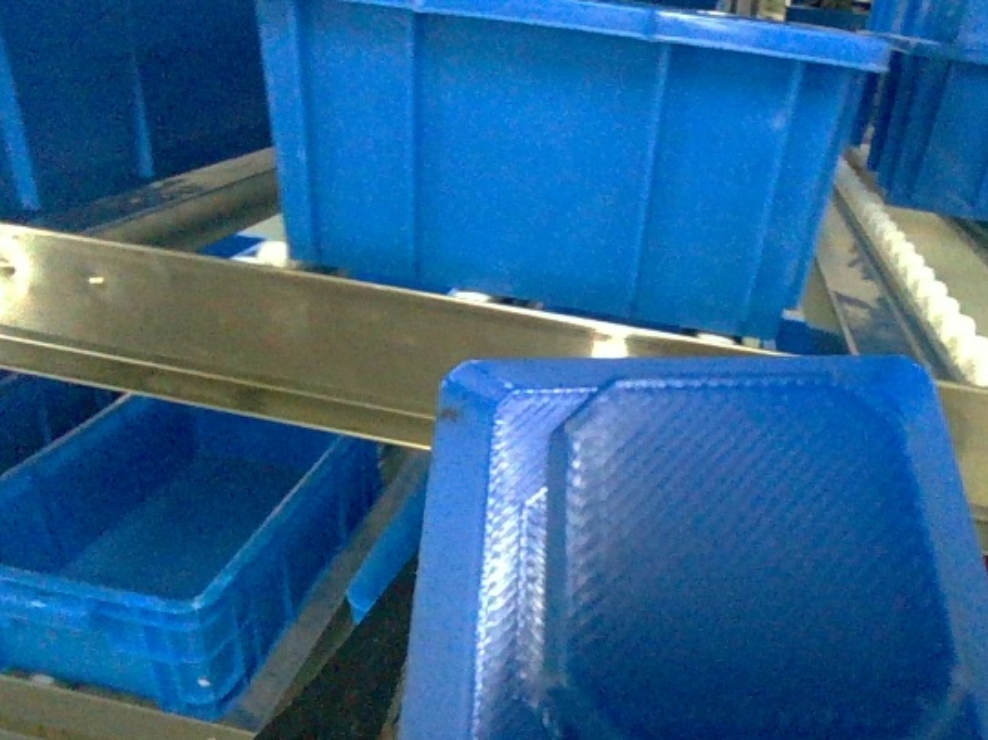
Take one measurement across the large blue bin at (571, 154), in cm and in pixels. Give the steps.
Physical size ~ 30.2 cm
Edges: (275, 116), (829, 188)
Apparent size = sqrt((829 - 275)**2 + (188 - 116)**2) = 559 px
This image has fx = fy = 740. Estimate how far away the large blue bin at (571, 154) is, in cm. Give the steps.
Depth = focal length * physical size / apparent size = 740 * 30.2 / 559 = 40.0 cm
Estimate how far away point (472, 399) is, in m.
0.07
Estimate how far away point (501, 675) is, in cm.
6.1
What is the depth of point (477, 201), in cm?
40.6
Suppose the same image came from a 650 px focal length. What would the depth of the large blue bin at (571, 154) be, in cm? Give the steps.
Depth = focal length * physical size / apparent size = 650 * 30.2 / 559 = 35.1 cm
